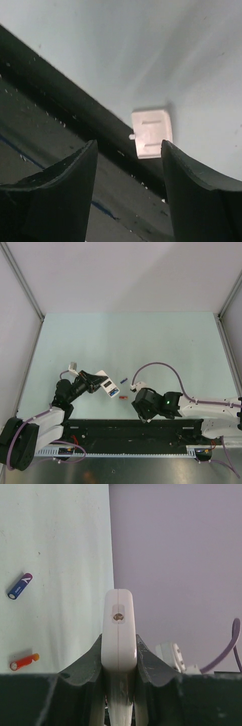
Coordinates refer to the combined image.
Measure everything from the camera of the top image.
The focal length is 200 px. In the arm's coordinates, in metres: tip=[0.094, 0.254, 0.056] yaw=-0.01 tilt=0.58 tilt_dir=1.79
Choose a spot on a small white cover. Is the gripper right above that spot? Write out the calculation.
Small white cover: at (152, 133)
Going straight down, the gripper lands at: (136, 125)
Offset right in the picture ≈ 0.015 m
Offset up in the picture ≈ -0.008 m
Picture right, in the arm's axes = (cos(yaw), sin(yaw)) = (cos(-0.01), sin(-0.01)) = (1.000, -0.010)
Picture up, in the arm's axes = (-sin(yaw), cos(yaw)) = (0.010, 1.000)
Move = offset right * picture right + offset up * picture up = 0.015 * (1.000, -0.010) + (-0.008) * (0.010, 1.000) = (0.015, -0.008) m
Target = tip + move = (0.094, 0.254) + (0.015, -0.008) = (0.109, 0.246) m
Length of the move = sqrt(0.015^2 + (-0.008)^2) = 0.017 m
Lined up (within 0.02 m)? 0.017 < 0.02, so yes
